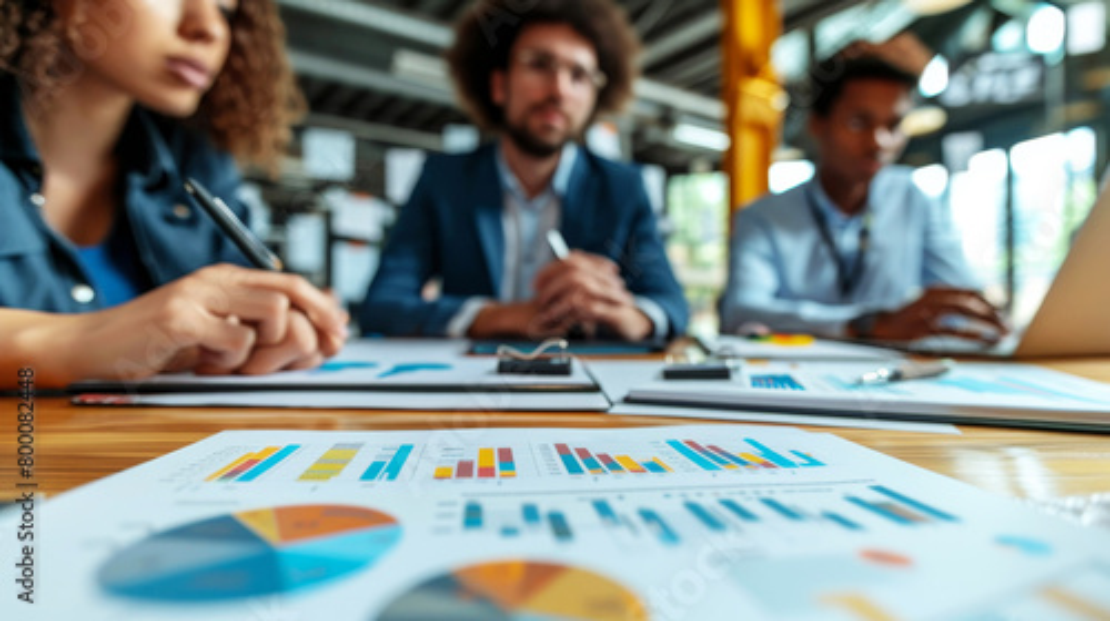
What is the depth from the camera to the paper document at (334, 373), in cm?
43.6
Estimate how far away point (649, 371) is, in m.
0.346
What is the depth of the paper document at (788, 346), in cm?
63.1
